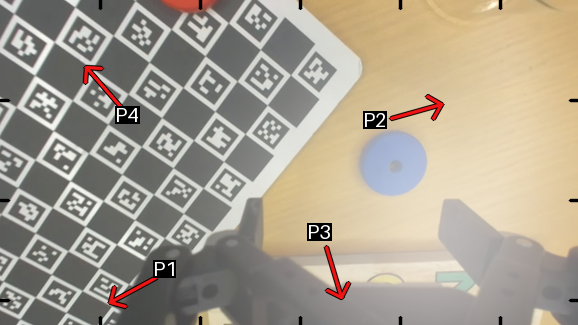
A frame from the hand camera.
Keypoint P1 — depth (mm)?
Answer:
209 millimeters.
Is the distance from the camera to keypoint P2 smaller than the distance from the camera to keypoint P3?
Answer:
No.
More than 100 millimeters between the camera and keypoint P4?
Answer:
Yes.
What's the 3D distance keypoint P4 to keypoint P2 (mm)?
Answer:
191 millimeters.
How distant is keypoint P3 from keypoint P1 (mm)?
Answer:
187 millimeters.
